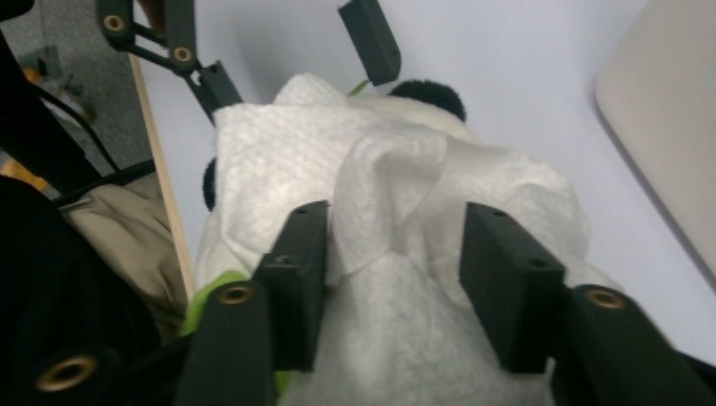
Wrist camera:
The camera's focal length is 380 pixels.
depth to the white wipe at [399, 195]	4.4 inches
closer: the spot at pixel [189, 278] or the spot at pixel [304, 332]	the spot at pixel [304, 332]
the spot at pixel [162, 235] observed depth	13.9 inches
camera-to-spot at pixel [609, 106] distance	9.5 inches
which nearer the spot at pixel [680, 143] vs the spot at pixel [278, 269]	the spot at pixel [278, 269]
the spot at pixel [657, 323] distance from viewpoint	8.1 inches
